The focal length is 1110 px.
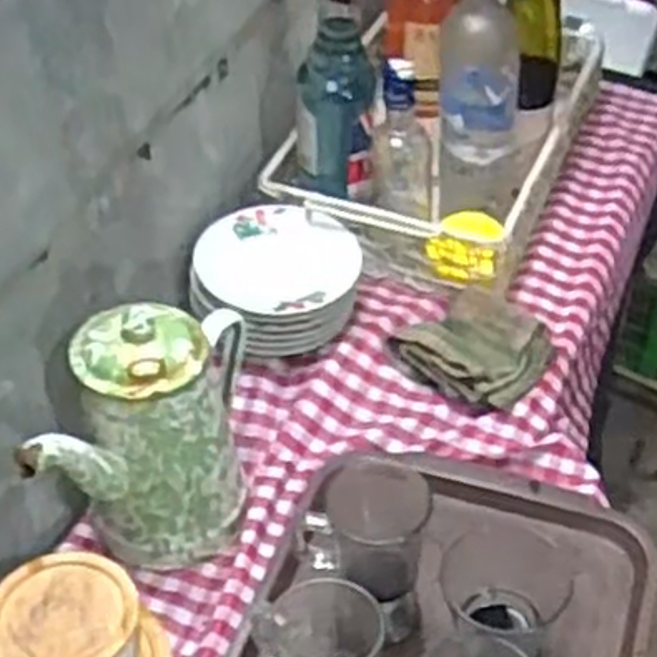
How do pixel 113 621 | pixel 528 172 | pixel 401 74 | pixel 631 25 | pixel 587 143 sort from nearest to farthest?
pixel 113 621
pixel 401 74
pixel 528 172
pixel 587 143
pixel 631 25

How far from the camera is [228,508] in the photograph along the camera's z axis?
92.4cm

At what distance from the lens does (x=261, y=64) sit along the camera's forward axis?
115.3 centimetres

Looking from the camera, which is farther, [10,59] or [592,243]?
[592,243]

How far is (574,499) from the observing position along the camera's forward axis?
95.5 centimetres

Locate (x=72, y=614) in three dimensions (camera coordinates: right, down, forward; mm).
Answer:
(-176, 198, 768)

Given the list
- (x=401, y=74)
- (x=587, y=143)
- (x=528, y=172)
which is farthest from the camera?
(x=587, y=143)

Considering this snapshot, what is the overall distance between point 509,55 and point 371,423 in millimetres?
369

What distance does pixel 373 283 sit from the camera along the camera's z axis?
3.686ft

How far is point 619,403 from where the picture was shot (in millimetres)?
2119

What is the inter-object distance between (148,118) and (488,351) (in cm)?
35.2

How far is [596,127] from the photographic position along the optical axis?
133.7cm

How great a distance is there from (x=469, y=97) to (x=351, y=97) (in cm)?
11.3

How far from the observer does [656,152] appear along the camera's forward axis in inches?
51.35

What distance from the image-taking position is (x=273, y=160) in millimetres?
1178

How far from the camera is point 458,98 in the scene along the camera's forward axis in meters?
1.090

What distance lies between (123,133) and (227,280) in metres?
0.171

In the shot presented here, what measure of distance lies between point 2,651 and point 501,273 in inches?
22.46

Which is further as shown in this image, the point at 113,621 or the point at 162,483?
the point at 162,483

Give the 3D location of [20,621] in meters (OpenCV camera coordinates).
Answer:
(-0.209, 0.200, 0.760)

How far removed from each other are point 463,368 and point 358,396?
10.2 centimetres

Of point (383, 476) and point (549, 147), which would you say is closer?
point (383, 476)

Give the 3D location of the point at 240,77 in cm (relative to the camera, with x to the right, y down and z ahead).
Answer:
(-8.3, -24.0, 111.9)
